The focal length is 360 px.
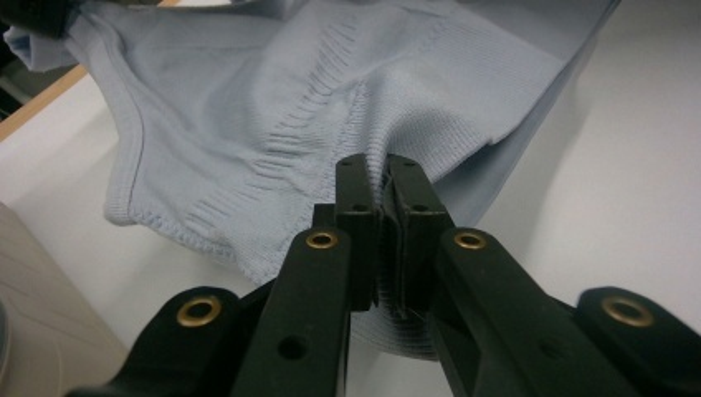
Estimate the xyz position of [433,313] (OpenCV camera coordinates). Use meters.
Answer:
(0.020, 0.027, 0.085)

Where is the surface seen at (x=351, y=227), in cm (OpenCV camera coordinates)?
(0.0, 0.7, 8.2)

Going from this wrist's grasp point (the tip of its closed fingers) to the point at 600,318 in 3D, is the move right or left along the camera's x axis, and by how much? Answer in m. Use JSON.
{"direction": "right", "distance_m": 0.031}

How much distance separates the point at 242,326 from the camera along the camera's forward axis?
0.064 metres

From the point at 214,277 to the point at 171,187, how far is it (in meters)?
0.052

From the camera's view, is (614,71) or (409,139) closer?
(409,139)

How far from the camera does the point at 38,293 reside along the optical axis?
140mm

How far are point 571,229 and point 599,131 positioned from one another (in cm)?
5.7

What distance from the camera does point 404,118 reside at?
0.124 m

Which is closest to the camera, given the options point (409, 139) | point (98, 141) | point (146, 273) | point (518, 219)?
point (409, 139)

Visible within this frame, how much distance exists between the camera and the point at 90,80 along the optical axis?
345mm

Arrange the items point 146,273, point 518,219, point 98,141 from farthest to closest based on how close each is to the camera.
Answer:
1. point 98,141
2. point 146,273
3. point 518,219

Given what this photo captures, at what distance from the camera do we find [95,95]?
12.78 inches

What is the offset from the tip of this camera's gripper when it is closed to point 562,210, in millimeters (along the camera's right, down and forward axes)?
(81, 3, 40)

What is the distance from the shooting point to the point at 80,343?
0.425ft

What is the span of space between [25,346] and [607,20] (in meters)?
0.309

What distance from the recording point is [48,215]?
23.8 cm

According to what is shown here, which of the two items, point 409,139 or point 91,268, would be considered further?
point 91,268

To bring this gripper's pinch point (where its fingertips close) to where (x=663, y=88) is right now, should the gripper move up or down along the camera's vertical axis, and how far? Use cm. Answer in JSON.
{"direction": "up", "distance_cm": 5.6}

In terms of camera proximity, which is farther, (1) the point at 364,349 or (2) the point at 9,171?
(2) the point at 9,171

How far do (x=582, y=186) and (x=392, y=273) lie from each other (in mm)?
112

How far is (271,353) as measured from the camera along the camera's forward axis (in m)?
0.050

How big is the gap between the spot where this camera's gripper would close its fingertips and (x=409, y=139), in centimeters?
3.1

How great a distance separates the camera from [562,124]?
177 mm

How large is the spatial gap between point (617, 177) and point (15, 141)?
0.439 metres

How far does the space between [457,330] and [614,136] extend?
146mm

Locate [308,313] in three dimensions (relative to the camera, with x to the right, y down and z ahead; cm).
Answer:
(-0.7, 1.8, 5.7)
